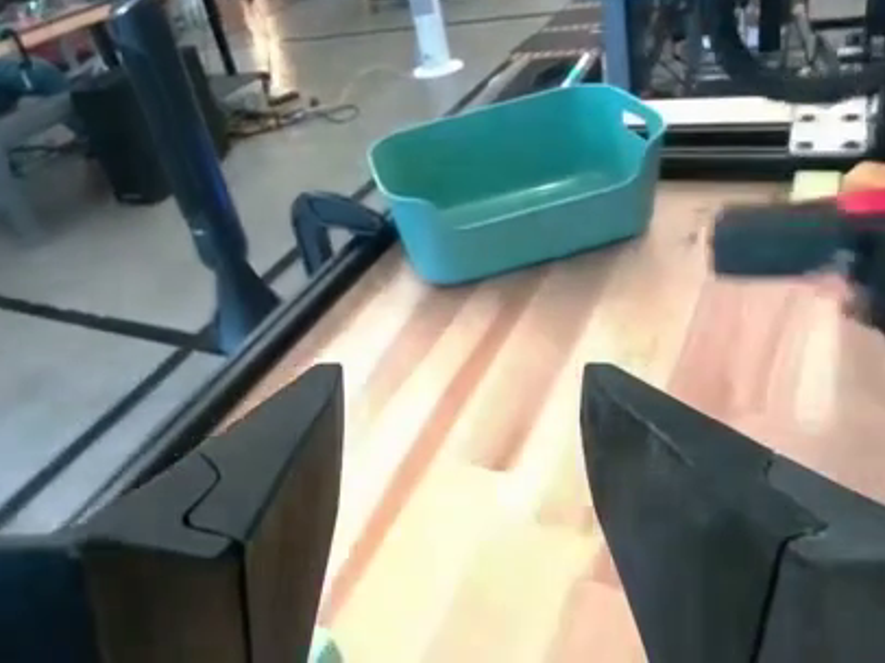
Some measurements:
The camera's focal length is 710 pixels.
> What's the teal bin's width?
a) 35.0 centimeters
b) 18.5 centimeters
b)
> Distance of the teal bin from the lens?
a) 91.3 centimeters
b) 138.3 centimeters
c) 39.8 centimeters
d) 60.2 centimeters
d)
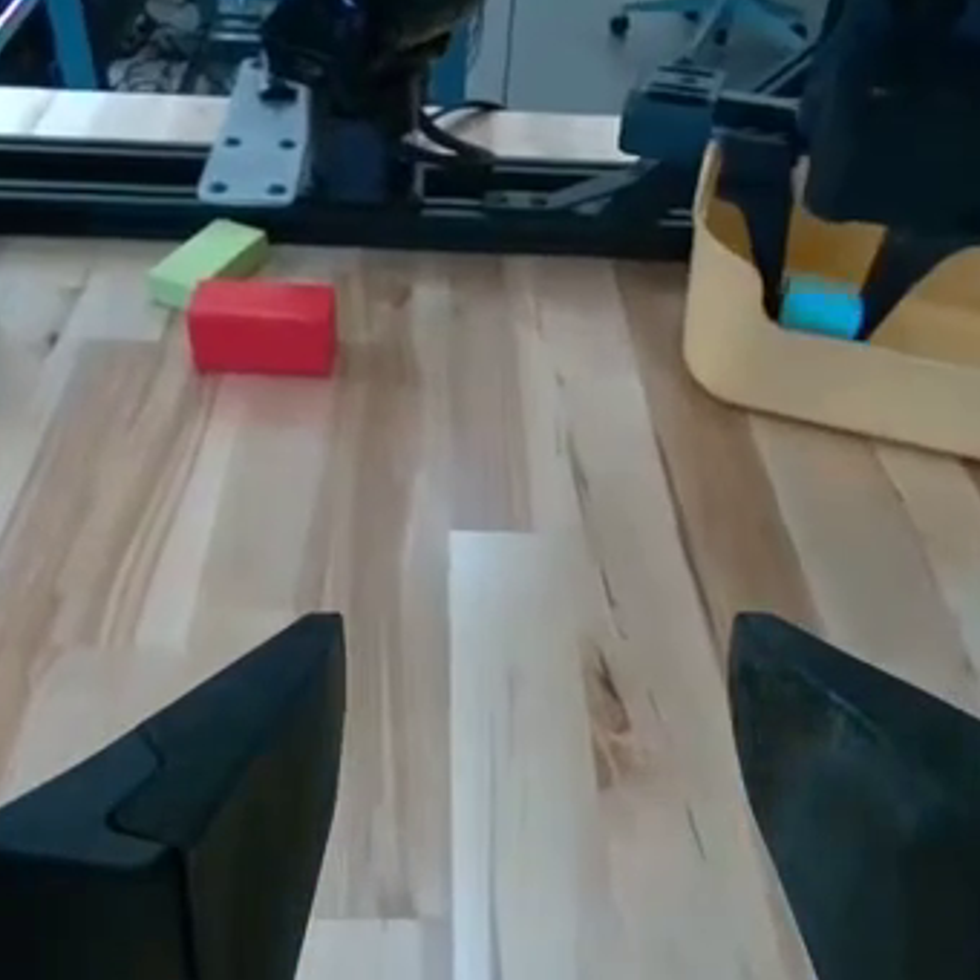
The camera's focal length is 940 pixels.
> What's the red block at pixel (260, 321)'s width?
a) 4.0 centimeters
b) 2.8 centimeters
c) 5.7 centimeters
a)
> Distance of the yellow-green block at pixel (229, 249) from the lens?
a) 135.2 centimeters
b) 65.8 centimeters
c) 45.9 centimeters
d) 94.3 centimeters
c)
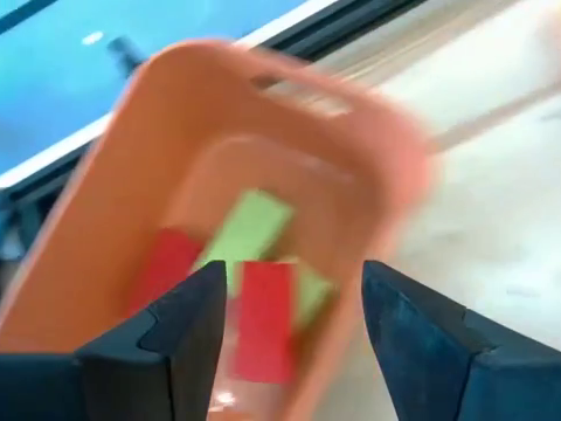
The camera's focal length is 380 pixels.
> Distance of the red block at pixel (264, 358) from the lens?
a) 37.5 centimeters
b) 18.9 centimeters
c) 74.1 centimeters
b)
